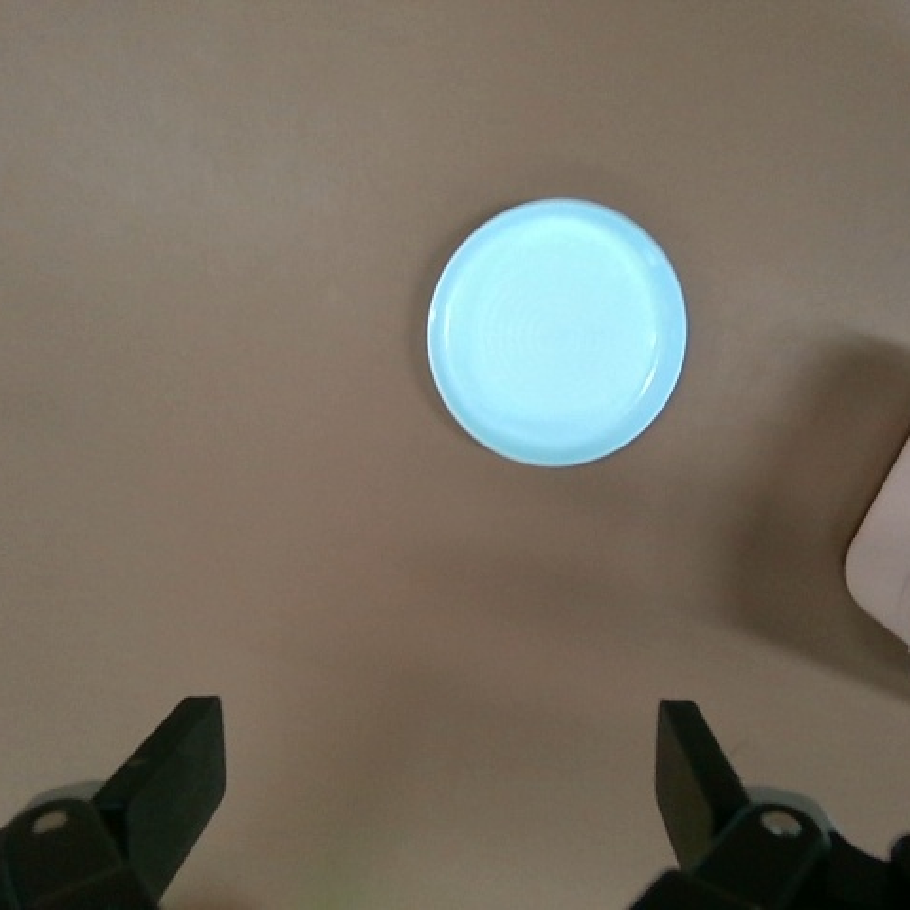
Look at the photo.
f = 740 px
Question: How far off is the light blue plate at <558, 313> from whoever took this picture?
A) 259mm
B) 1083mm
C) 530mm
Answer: C

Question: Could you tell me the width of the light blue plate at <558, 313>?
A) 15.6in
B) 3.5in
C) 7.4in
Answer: C

